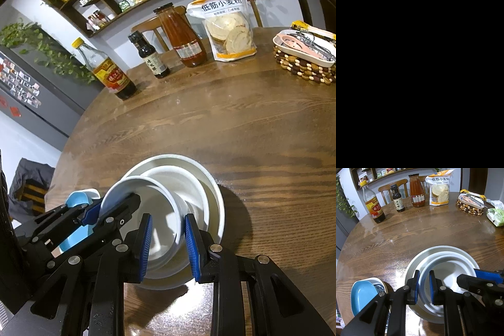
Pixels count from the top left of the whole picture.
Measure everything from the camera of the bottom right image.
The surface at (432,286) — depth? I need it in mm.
81 millimetres

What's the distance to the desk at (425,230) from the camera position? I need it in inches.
10.5 inches

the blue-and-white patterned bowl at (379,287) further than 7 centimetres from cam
yes

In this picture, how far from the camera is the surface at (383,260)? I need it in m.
0.227 metres

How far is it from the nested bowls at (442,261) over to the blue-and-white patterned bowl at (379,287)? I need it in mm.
172 millimetres

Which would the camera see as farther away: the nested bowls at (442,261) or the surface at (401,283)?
the surface at (401,283)

